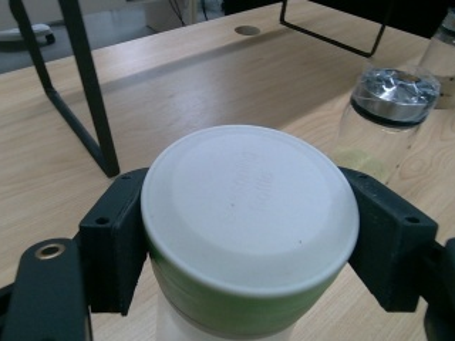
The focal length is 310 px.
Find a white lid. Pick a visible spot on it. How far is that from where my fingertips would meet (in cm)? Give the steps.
Where the fingertips would meet: pixel (236, 188), depth ≈ 11.2 cm
White lid: pixel (249, 206), depth ≈ 7.9 cm
Ahead = object depth − fingertip depth = 7.9 − 11.2 = -3.3 cm
Right of the fingertips ≈ 0.0 cm
Down from the fingertips ≈ 0.3 cm
Straight-line distance = √(ahead² + right² + down²) = √((-3.3)² + 0.0² + 0.3²) = 3.3 cm
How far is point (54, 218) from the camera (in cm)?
30.5
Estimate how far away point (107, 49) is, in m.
0.596
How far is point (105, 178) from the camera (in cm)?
34.2
